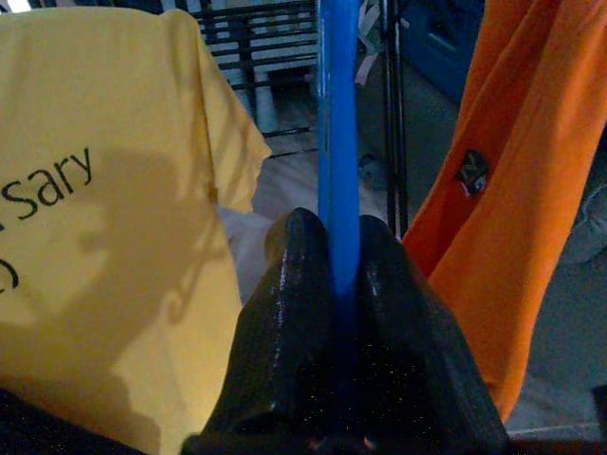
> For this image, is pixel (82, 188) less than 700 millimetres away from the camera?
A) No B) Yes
B
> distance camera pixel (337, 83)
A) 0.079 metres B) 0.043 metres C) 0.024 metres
A
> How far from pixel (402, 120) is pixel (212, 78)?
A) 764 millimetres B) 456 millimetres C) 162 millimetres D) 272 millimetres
B
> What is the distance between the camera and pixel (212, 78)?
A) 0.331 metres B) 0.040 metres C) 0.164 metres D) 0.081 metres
A
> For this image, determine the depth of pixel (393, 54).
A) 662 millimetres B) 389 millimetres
A
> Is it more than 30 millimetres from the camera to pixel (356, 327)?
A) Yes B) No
A
